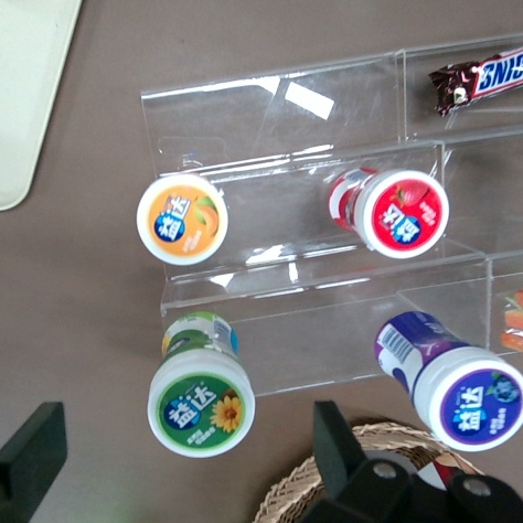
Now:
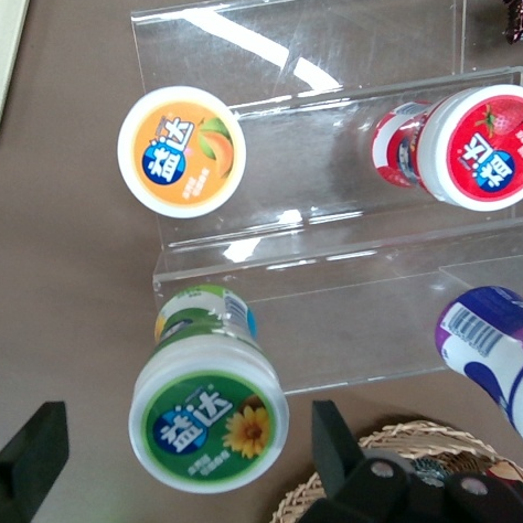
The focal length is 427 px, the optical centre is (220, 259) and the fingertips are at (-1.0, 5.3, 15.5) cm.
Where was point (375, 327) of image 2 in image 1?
[329, 342]
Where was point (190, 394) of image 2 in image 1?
[188, 388]
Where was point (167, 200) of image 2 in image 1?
[171, 252]
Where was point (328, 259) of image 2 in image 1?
[292, 292]
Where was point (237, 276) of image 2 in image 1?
[223, 304]
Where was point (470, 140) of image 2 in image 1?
[387, 209]
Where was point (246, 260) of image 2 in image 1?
[230, 292]
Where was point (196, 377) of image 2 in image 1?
[192, 376]
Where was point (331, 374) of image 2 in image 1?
[296, 379]
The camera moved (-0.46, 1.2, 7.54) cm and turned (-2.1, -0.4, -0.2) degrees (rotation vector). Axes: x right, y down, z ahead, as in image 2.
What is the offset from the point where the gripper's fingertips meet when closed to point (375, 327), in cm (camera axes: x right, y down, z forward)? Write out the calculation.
Match in image 1: (329, 342)
Lens distortion: small
With the camera's turn undone = (329, 342) rotated by (2.1, 0.4, 0.2) degrees = (331, 326)
Disparity in x = 331 - 375 = -44 px
Pixels from centre = 331 - 220 = 111 px
Depth = (focal length * move right - pixels from centre * move ahead) / disparity = (427 * (-0.46) - 111 * 7.54) / (-44) = (-196.42 - 836.94) / (-44) = -1033.36 / (-44) = 23.5 cm
Right of the camera = (x - centre x) * depth / focal length = (375 - 220) * 23.5 / 427 = 8.5 cm
Down from the camera = (y - centre y) * depth / focal length = (327 - 259) * 23.5 / 427 = 3.7 cm
Offset = (right, down, depth) - fingertips = (8.5, 3.7, 23.5) - (-1.0, 5.3, 15.5) = (9.5, -1.6, 8.0) cm
Between the fingers? no
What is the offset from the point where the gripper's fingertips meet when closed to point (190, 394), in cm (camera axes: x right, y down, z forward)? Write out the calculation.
Match in image 1: (188, 388)
Lens distortion: small
With the camera's turn undone = (188, 388) rotated by (2.1, 0.4, 0.2) degrees = (191, 371)
Disparity in y = 371 - 394 = -23 px
Pixels from centre = 371 - 259 = 112 px
Depth = (focal length * move down - pixels from centre * move ahead) / disparity = (427 * 1.2 - 112 * 7.54) / (-23) = (512.4 - 844.48) / (-23) = -332.08 / (-23) = 14.4 cm
Right of the camera = (x - centre x) * depth / focal length = (190 - 220) * 14.4 / 427 = -1.0 cm
Down from the camera = (y - centre y) * depth / focal length = (394 - 259) * 14.4 / 427 = 4.6 cm
Offset = (right, down, depth) - fingertips = (-1.0, 4.6, 14.4) - (-1.0, 5.3, 15.5) = (0.0, -0.7, -1.1) cm
Between the fingers? yes
